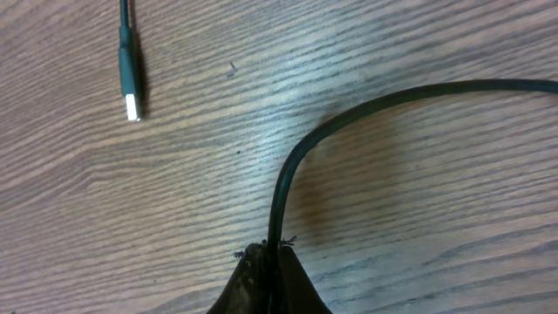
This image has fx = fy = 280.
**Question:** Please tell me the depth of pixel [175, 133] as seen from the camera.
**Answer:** about 16.0 cm

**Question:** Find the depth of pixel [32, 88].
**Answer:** about 17.6 cm

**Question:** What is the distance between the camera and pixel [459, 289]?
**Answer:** about 13.9 cm

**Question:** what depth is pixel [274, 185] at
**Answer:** about 15.2 cm

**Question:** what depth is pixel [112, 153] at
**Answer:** about 17.0 cm

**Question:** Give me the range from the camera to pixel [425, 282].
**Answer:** about 14.2 cm

